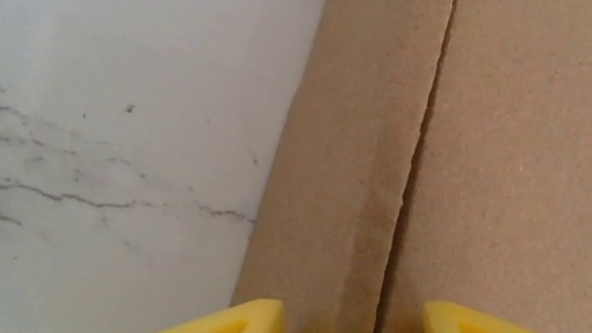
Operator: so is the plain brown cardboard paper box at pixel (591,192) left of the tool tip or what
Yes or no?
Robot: no
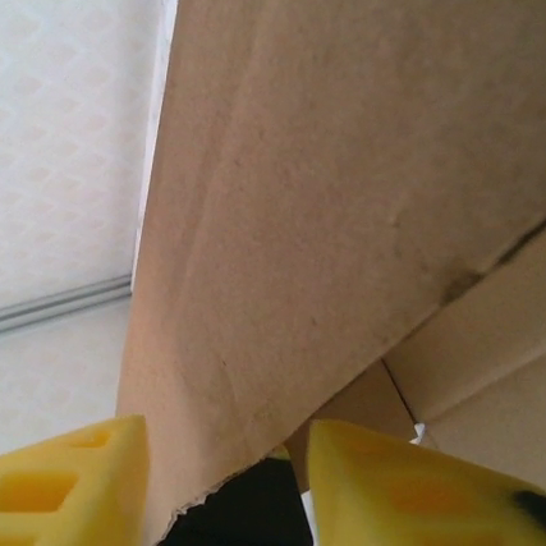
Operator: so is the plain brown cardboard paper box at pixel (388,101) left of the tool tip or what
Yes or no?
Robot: no
